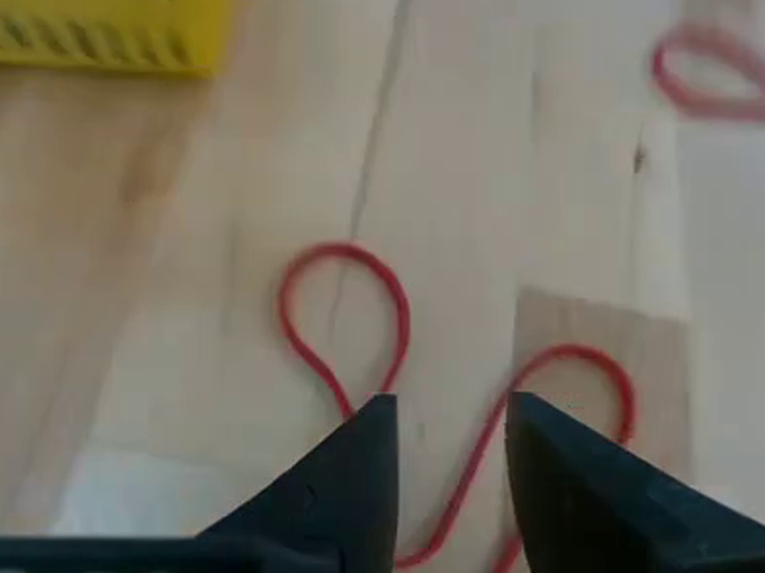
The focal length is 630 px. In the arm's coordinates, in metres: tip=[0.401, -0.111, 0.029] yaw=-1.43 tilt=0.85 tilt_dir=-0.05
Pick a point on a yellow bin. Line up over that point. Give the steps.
Yellow bin: at (109, 12)
Spot straight below the gripper: (418, 467)
Error right in the picture ≈ -0.075 m
Error up in the picture ≈ 0.088 m
Picture right, in the arm's axes = (cos(yaw), sin(yaw)) = (cos(-1.43), sin(-1.43)) = (0.140, -0.990)
Picture up, in the arm's axes = (-sin(yaw), cos(yaw)) = (0.990, 0.140)
Move = error right × picture right + error up × picture up = -0.075 × (0.140, -0.990) + 0.088 × (0.990, 0.140) = (0.077, 0.087) m
Goal = tip + move = (0.401, -0.111) + (0.077, 0.087) = (0.478, -0.024) m
Length of the move = √(0.077² + 0.087²) = 0.116 m
Lined up before the move (within 0.02 m)? 0.116 ≥ 0.02, so no
